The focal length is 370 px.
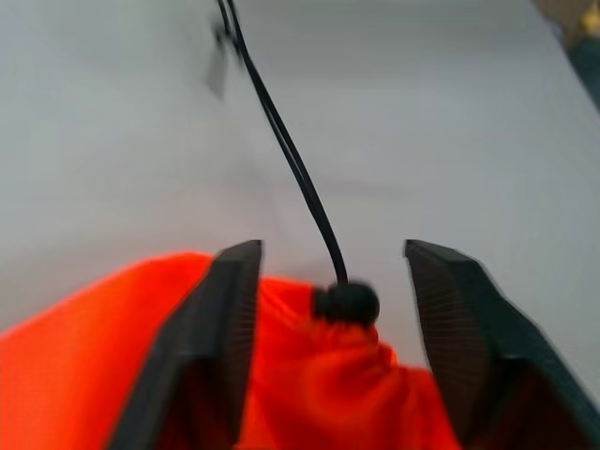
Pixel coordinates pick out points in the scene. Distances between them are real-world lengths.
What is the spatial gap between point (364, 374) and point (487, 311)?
0.132 ft

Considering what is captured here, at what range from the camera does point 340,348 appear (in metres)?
0.097

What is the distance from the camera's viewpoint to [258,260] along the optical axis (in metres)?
0.088

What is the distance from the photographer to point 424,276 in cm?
9.1

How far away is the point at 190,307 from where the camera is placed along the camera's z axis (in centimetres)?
6.8

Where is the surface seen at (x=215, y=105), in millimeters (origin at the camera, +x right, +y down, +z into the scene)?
(-39, -56, 171)

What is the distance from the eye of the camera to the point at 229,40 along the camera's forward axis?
191 mm

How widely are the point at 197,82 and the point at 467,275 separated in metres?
0.154

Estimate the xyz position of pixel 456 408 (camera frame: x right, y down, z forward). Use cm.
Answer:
(3.0, 3.6, 7.2)

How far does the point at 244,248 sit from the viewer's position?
89 mm

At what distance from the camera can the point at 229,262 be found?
7.9cm

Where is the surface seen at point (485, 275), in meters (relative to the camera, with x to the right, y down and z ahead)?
(0.038, 0.010, 0.075)

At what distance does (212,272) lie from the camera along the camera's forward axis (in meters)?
0.077

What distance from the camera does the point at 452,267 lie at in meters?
0.077
